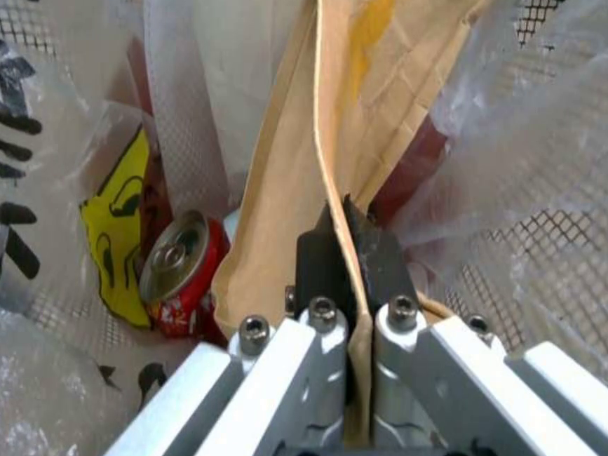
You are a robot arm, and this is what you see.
### From where this photo was taken, how far away is the surface at [456, 404]?
(a) 0.072 meters
(b) 0.035 meters
(c) 0.149 meters
(a) 0.072 meters

### From where this photo was taken, how far away is the surface at [233, 386]?
(a) 0.078 meters
(b) 0.162 meters
(a) 0.078 meters

### From where this photo was taken, how far away is the surface at [341, 276]?
(a) 0.109 meters
(b) 0.175 meters
(c) 0.281 meters
(a) 0.109 meters

### From where this photo was taken, how far away is the surface at [322, 272]?
(a) 0.050 meters
(b) 0.242 meters
(c) 0.110 meters
(c) 0.110 meters

### From where this photo was taken, how far away is the surface at [478, 361]?
(a) 0.150 meters
(b) 0.033 meters
(c) 0.070 meters
(d) 0.322 meters
(c) 0.070 meters

### From where this photo was taken, how far away is the surface at [381, 322]?
(a) 0.053 meters
(b) 0.090 meters
(b) 0.090 meters

### How far away does the surface at [372, 276] sit from the point where this was shot?
(a) 0.104 meters
(b) 0.225 meters
(a) 0.104 meters

### Work out how far the surface at [478, 361] is from the surface at [341, 276].
(a) 0.047 meters
(b) 0.031 meters
(a) 0.047 meters

